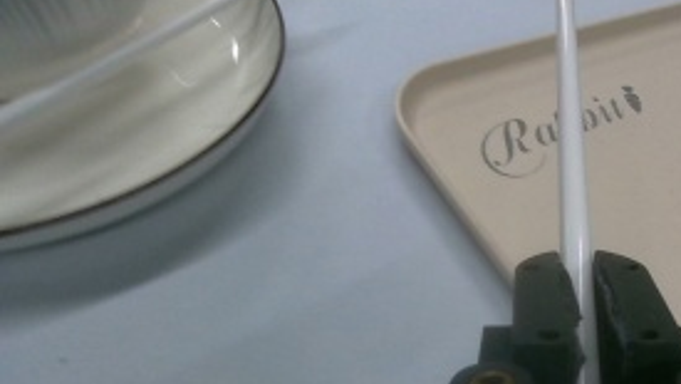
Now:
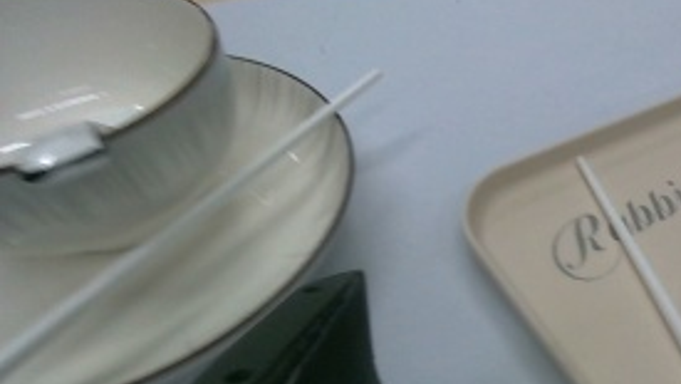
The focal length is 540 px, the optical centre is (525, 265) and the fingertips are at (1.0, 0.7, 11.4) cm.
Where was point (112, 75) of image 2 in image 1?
out of view
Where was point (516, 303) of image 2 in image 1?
[446, 190]
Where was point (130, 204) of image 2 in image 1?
[34, 39]
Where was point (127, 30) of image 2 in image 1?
out of view
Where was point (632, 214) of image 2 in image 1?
[558, 123]
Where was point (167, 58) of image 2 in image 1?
out of view
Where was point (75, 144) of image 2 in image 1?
out of view
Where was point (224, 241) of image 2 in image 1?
[136, 106]
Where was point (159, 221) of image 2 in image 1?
[68, 66]
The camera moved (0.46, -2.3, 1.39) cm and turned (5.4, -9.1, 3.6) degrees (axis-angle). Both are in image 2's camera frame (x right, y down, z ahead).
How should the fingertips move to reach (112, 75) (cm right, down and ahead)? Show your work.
In image 1: out of view, so can't triangulate
Estimated depth ≈ 21.4 cm
Right of the camera ≈ -16.6 cm
Down from the camera ≈ -7.6 cm
From the fingertips = (right, down, depth) − fingertips = (-16.6, -7.6, 21.4) − (1.0, 0.7, 11.4) = (-17.6, -8.3, 10.0) cm
Is that point where the fingertips would close? no
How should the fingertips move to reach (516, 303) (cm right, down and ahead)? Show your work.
In image 1: (446, 190)
Lens distortion: small
With the camera's turn undone = (446, 190) rotated by (-5.4, 9.1, -3.6) degrees = (530, 244)
Shift in y = 244 − 303 = -59 px
Pixels from centre = 244 − 265 = -21 px
Depth = (focal length × move down − pixels from centre × move ahead) / shift = (540 × (-2.3) − (-21) × 1.39) / (-59) = (-1242 − (-29.19)) / (-59) = -1212.81 / (-59) = 20.6 cm
Right of the camera = (x − centre x) × depth / focal length = (516 − 525) × 20.6 / 540 = -0.3 cm
Down from the camera = (y − centre y) × depth / focal length = (303 − 265) × 20.6 / 540 = 1.4 cm
From the fingertips = (right, down, depth) − fingertips = (-0.3, 1.4, 20.6) − (1.0, 0.7, 11.4) = (-1.3, 0.7, 9.2) cm
Is that point where the fingertips would close? no
